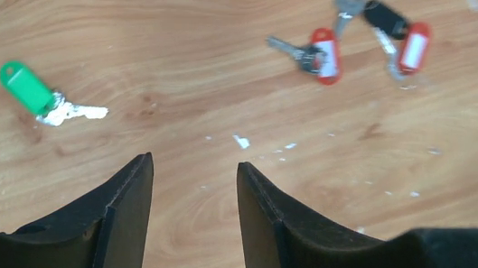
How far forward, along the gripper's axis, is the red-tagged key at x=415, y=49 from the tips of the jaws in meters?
About 0.172 metres along the axis.
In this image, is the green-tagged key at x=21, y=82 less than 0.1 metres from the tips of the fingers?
nope
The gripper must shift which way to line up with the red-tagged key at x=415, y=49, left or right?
Pretty sure it's right.
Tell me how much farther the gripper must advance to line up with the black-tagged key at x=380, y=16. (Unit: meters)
0.189 metres from the fingertips.
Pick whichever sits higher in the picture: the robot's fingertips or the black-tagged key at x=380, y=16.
In the picture, the black-tagged key at x=380, y=16 appears higher than the robot's fingertips.
